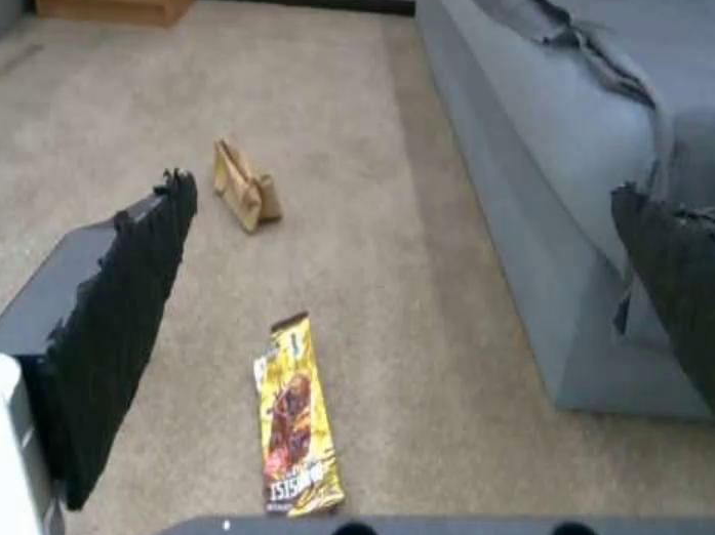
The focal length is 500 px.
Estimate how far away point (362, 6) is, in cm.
188.1
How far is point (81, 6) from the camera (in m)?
1.524
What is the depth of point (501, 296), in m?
0.754
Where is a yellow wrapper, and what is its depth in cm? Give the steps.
Pixel: (304, 486)
Endpoints: (260, 422), (326, 409)
Apparent size = √((326 - 260)² + (422 - 409)²) = 67 px
Physical size ≈ 7.3 cm
Depth = focal length × physical size / apparent size = 500 × 7.3 / 67 = 54.5 cm
